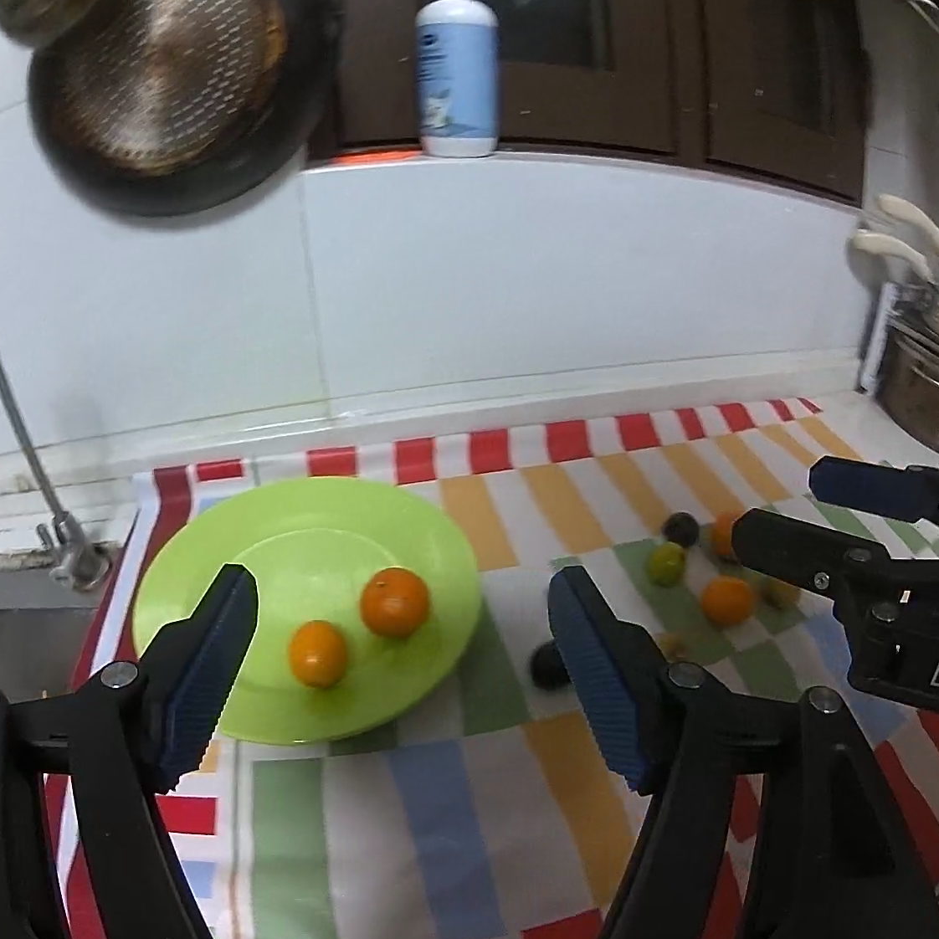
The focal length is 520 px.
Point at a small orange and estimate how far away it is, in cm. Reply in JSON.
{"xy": [397, 602], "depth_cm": 26.7}
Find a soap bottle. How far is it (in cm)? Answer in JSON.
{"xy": [457, 28], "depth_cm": 27.9}
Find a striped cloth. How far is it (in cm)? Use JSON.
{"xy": [471, 829], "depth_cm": 18.3}
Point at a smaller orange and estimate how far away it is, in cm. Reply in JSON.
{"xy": [726, 598], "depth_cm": 25.6}
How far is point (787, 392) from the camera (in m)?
0.481
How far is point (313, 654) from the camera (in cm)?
24.2
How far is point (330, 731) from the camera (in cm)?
21.7
